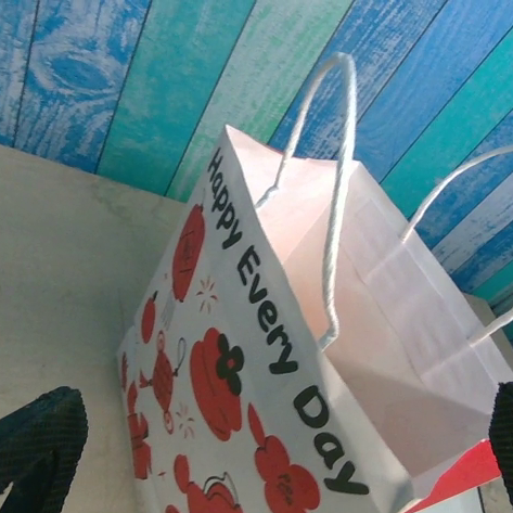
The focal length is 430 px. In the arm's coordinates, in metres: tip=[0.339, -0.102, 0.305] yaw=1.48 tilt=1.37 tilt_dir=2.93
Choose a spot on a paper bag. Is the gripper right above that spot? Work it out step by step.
Paper bag: at (251, 358)
Spot straight below the gripper: below the image
Error right in the image: about 0.023 m
Error up in the image: about 0.069 m
Image right, in the arm's axes = (cos(yaw), sin(yaw)) = (cos(1.48), sin(1.48)) = (0.091, 0.996)
Image up, in the arm's axes = (-sin(yaw), cos(yaw)) = (-0.996, 0.091)
Move = error right * image right + error up * image up = 0.023 * (0.091, 0.996) + 0.069 * (-0.996, 0.091) = (-0.067, 0.029) m
Goal = tip + move = (0.339, -0.102) + (-0.067, 0.029) = (0.272, -0.073) m
Distance to move = sqrt((-0.067)^2 + 0.029^2) = 0.073 m
Lined up (within 0.02 m)? 0.073 >= 0.02, so no
